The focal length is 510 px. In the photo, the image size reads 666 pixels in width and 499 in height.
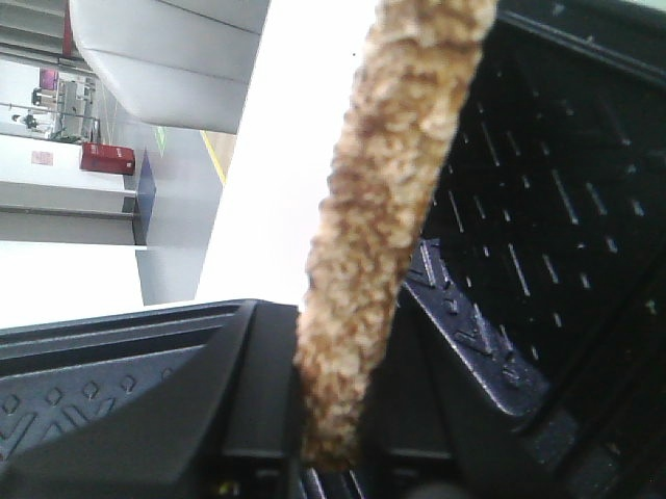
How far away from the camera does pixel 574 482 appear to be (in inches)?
5.32

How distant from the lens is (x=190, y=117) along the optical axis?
1155 millimetres

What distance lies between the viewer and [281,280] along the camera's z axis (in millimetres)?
437

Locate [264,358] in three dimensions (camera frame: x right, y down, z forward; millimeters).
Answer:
(-13, 24, 93)

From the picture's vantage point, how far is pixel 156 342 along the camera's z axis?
0.202m

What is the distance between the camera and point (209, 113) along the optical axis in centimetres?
117.4

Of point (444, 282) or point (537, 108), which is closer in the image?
point (537, 108)

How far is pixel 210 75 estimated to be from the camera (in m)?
1.199

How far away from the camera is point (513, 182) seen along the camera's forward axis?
16.3 centimetres

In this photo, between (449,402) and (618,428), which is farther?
(618,428)

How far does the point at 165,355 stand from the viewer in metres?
0.201

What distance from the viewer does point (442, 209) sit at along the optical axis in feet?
0.625

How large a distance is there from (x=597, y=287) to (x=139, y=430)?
0.381ft

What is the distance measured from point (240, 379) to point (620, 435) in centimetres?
9.8

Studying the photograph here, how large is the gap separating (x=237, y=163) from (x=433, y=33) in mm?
507

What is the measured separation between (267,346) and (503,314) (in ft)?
0.305

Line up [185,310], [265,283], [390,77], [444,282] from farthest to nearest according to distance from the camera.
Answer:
[265,283] → [185,310] → [444,282] → [390,77]

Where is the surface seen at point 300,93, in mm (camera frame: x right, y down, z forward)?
(-29, -113, 434)

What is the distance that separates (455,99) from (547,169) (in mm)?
92

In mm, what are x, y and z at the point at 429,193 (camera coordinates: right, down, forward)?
(14, -5, 77)

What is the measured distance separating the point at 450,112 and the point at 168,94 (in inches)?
46.11

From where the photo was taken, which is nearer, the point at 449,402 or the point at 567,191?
the point at 449,402

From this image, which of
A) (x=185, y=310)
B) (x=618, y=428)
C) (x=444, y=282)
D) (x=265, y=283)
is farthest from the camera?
(x=265, y=283)
